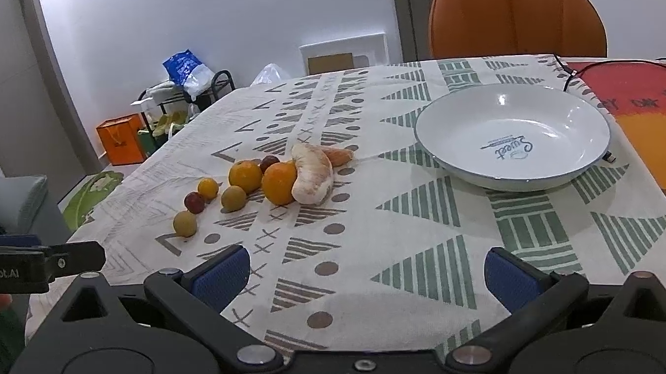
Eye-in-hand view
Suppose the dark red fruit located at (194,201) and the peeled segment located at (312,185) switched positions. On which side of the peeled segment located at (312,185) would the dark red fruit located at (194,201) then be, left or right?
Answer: right
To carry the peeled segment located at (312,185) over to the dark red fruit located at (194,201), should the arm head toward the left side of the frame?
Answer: yes
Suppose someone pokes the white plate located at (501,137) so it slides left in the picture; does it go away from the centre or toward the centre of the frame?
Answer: toward the centre
